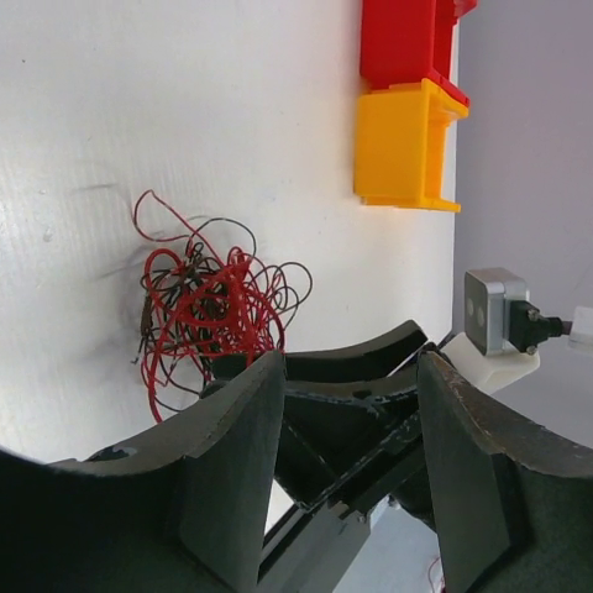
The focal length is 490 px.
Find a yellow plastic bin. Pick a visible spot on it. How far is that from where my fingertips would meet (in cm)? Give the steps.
Where the fingertips would meet: at (349, 360), depth ≈ 14.9 cm
Yellow plastic bin: at (405, 120), depth ≈ 46.1 cm
Ahead = object depth - fingertip depth = 46.1 - 14.9 = 31.2 cm
Right of the fingertips ≈ 5.0 cm
Down from the fingertips ≈ -19.2 cm
Total distance = √(ahead² + right² + down²) = √(31.2² + 5.0² + (-19.2)²) = 37.0 cm
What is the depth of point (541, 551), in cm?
5.7
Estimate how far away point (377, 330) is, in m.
0.609
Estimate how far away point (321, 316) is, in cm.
48.5
